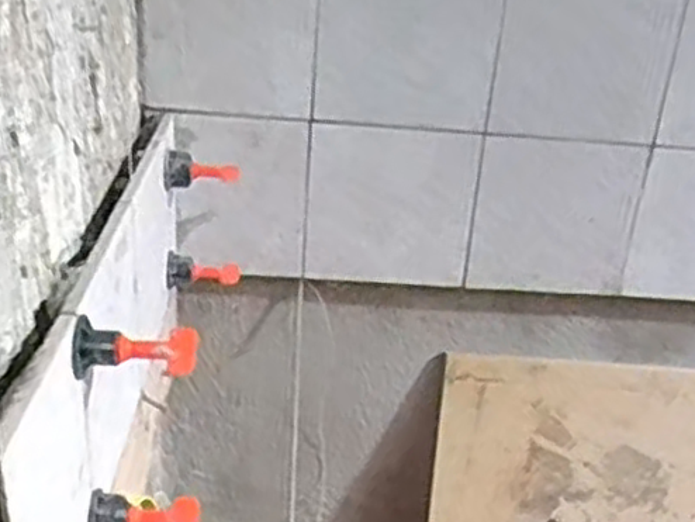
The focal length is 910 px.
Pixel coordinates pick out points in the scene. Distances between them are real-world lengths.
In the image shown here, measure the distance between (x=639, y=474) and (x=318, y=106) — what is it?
51.0cm

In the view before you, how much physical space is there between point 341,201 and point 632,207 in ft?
0.87

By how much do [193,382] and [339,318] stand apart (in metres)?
0.17

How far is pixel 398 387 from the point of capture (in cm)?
92.2

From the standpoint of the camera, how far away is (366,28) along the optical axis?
0.75 metres

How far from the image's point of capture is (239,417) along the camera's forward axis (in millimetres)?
934

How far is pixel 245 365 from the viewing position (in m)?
0.90

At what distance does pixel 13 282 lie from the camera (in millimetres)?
432

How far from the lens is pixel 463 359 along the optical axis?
898 millimetres

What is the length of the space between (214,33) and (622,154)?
363 millimetres

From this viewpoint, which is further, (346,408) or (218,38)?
(346,408)

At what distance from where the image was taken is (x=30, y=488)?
384 millimetres

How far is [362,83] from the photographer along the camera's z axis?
77.6cm

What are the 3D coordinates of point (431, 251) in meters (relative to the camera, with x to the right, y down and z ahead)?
(0.078, -0.009, 0.843)

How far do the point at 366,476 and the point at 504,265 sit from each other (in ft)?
0.92

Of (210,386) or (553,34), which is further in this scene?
(210,386)

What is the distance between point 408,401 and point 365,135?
0.29 m

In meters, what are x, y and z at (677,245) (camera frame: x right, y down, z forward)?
(0.309, -0.014, 0.846)

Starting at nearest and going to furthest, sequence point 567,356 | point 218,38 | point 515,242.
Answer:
point 218,38, point 515,242, point 567,356

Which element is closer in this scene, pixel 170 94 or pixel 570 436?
pixel 170 94

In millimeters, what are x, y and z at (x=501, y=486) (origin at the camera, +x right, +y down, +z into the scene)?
(160, 234, 931)

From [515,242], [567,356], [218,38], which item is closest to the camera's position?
[218,38]

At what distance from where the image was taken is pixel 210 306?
865 millimetres
